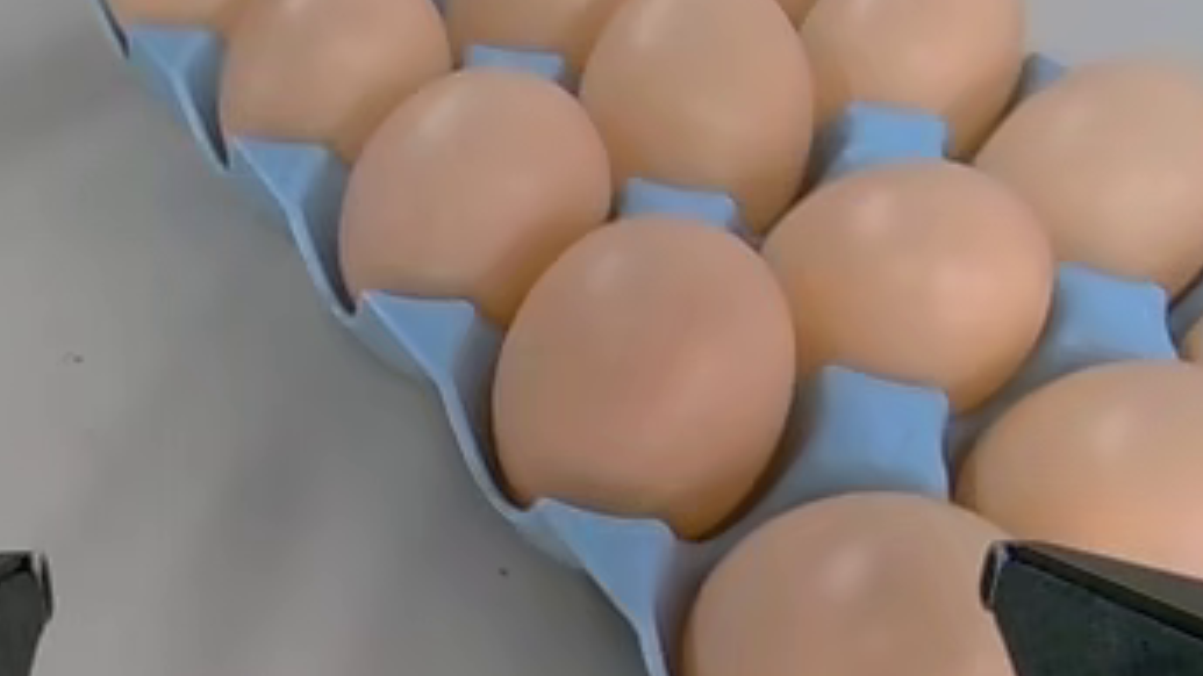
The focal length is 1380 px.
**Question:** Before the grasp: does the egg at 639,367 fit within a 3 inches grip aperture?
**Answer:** yes

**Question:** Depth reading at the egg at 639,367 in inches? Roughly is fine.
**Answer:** 7 inches

